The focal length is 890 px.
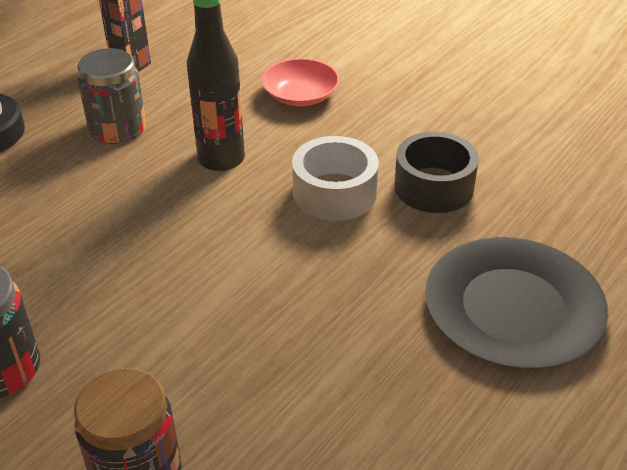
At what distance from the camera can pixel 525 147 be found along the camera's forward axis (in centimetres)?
113.2

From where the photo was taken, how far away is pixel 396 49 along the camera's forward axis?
131.2cm

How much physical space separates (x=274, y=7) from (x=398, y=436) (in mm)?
824

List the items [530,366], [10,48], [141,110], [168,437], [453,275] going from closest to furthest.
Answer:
[168,437] < [530,366] < [453,275] < [141,110] < [10,48]

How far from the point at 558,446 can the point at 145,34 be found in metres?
0.800

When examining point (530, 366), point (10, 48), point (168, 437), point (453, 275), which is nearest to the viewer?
point (168, 437)

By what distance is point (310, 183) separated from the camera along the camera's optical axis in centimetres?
100.3

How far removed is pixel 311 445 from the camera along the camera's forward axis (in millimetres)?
802

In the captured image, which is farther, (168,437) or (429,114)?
(429,114)

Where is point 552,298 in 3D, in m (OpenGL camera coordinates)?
(0.251, -0.066, -0.930)

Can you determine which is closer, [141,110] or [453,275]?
[453,275]

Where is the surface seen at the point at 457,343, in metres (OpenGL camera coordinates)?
(0.141, -0.106, -0.871)

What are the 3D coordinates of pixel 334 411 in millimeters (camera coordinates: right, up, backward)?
(20, -165, -829)

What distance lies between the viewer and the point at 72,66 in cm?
128.1

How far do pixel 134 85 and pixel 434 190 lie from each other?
39.5cm

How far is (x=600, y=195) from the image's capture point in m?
1.061

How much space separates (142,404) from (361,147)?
1.618 feet

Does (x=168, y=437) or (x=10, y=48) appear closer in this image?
(x=168, y=437)

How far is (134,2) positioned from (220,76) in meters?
0.276

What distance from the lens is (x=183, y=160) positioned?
1115 millimetres

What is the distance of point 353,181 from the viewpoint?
3.299ft

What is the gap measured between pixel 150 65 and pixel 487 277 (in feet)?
2.004

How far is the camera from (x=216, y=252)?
0.990 m
